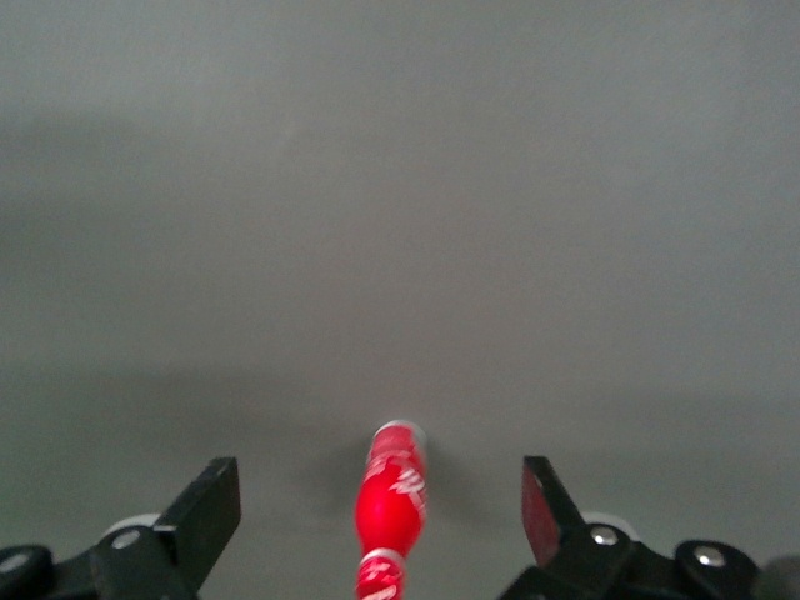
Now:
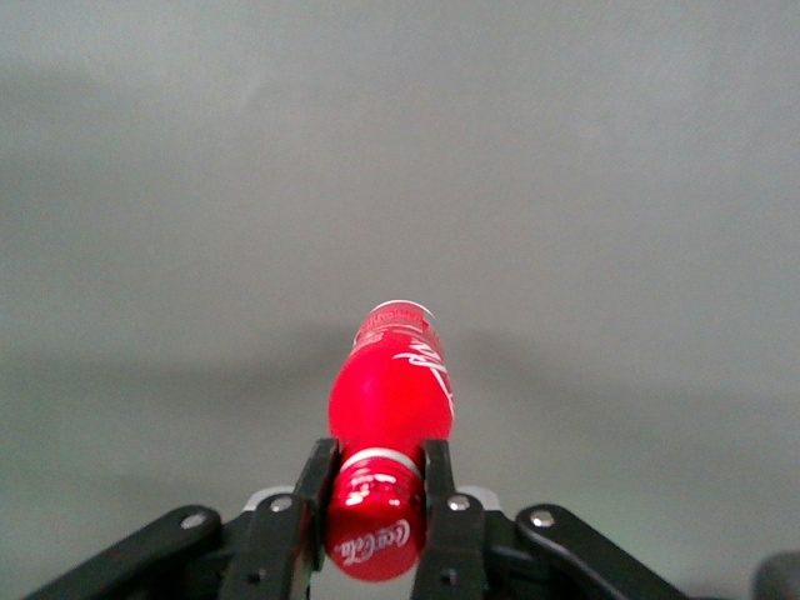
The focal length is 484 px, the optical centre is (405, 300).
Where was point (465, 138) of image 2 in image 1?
[498, 180]
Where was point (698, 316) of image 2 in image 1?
[727, 353]
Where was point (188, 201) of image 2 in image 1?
[224, 242]
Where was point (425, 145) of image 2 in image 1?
[459, 188]
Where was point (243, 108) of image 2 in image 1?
[280, 151]
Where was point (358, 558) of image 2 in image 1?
moved
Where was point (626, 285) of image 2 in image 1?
[656, 323]
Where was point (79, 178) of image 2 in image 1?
[117, 219]
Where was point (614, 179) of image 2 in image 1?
[644, 220]
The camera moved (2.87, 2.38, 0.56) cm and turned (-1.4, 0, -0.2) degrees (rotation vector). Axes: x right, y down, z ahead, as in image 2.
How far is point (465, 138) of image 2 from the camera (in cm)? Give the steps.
Same point in image 1: (498, 180)
Lens distortion: small
With the camera's turn undone = (498, 180) rotated by (1.4, 0, 0.2) degrees = (499, 168)
Disparity in x = 499 − 465 = 34 px
Pixels from centre = 499 − 405 = 94 px
Depth = (focal length × move right − pixels from centre × move ahead) / disparity = (484 × 2.87 − 94 × 0.56) / 34 = (1389.08 − 52.64) / 34 = 1336.44 / 34 = 39.3 cm
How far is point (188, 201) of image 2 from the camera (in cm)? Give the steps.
Same point in image 1: (224, 242)
Lens distortion: small
With the camera's turn undone = (224, 242) rotated by (1.4, 0, 0.2) degrees = (224, 229)
Disparity in x = 224 − 188 = 36 px
Pixels from centre = 224 − 405 = -181 px
Depth = (focal length × move right − pixels from centre × move ahead) / disparity = (484 × 2.87 − (-181) × 0.56) / 36 = (1389.08 − (-101.36)) / 36 = 1490.44 / 36 = 41.4 cm
